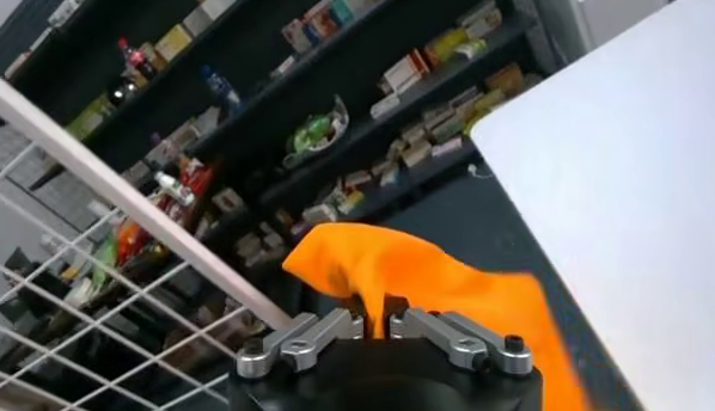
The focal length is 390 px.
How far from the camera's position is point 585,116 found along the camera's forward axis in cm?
47.4

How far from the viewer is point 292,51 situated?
1751 millimetres

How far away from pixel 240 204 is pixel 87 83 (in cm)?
87.5

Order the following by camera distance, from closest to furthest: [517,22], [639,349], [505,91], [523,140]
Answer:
[639,349] < [523,140] < [517,22] < [505,91]

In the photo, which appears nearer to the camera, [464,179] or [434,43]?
[434,43]

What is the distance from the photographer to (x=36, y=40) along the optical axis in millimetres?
1647

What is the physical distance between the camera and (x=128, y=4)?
158.6 cm

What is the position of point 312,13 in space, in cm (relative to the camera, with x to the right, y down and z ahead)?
(-18.5, -78.9, 161.4)

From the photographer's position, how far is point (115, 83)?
1.605 metres

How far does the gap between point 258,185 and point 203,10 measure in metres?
0.780

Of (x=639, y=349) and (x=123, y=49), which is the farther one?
(x=123, y=49)

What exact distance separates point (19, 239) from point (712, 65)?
274.3cm

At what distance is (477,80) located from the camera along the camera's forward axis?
71.46 inches

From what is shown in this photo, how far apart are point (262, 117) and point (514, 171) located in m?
1.585

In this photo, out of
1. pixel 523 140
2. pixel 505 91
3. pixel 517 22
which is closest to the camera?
pixel 523 140

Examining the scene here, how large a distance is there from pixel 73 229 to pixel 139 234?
108.8cm

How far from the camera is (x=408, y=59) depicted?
1688 millimetres

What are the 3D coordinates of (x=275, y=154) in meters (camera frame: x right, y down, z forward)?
(-0.415, -0.257, 1.990)

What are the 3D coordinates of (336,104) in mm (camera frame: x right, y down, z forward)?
(-99, -474, 1849)

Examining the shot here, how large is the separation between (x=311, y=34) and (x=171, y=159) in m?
0.781

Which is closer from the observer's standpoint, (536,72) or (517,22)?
(517,22)

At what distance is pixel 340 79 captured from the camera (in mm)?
1799

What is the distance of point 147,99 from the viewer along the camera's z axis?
5.956ft
